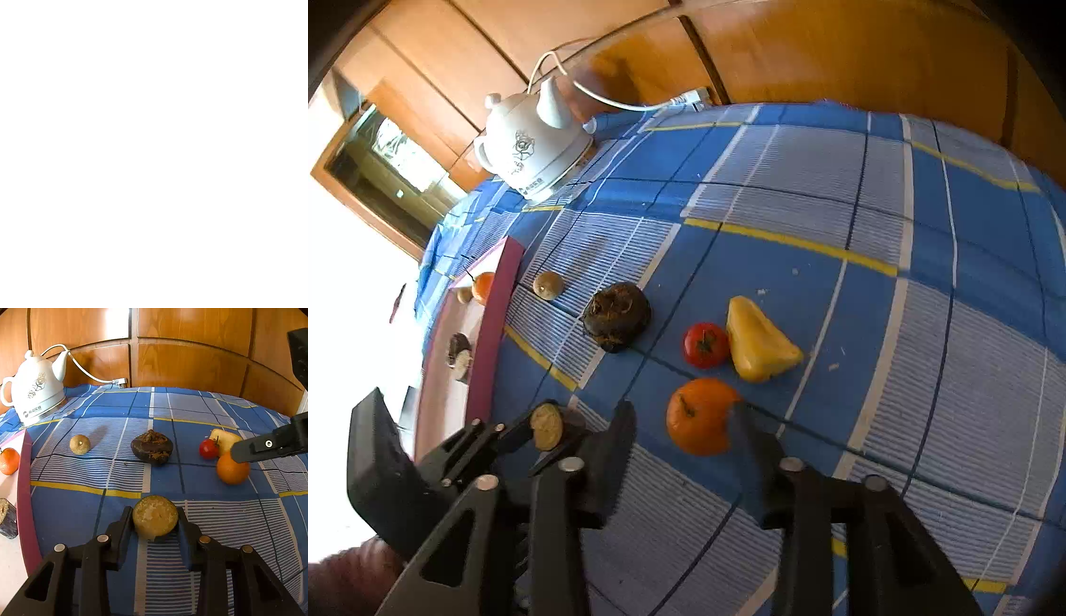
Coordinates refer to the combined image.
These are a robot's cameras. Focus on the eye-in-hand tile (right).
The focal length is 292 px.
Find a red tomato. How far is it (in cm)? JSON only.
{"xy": [706, 345], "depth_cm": 15.1}
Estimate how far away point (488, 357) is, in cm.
24.5
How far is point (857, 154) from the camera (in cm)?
18.2
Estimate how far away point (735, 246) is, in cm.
19.7
